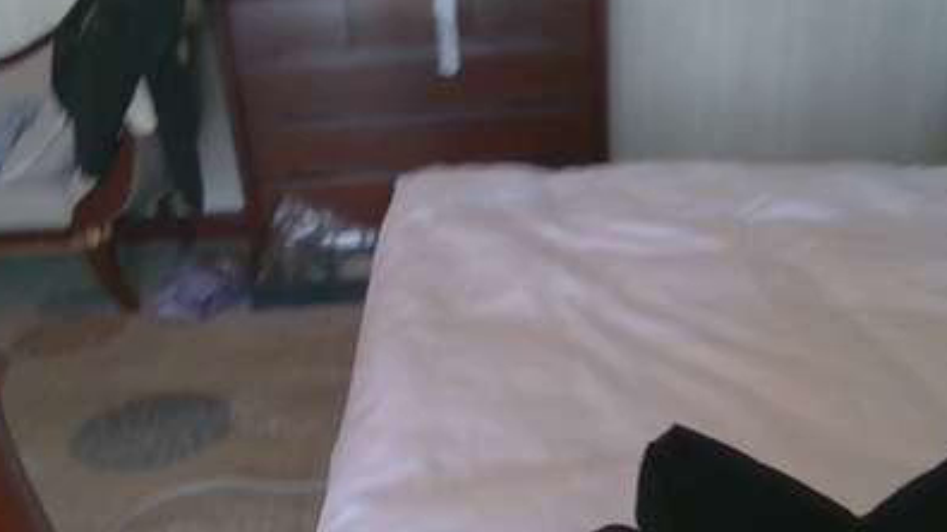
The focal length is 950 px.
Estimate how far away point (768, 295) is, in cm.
102.0
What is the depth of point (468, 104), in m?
2.868
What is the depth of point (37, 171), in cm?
267.4
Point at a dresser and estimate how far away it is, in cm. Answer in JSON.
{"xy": [341, 104], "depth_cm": 285.5}
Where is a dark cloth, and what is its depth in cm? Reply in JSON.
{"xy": [128, 34], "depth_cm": 242.4}
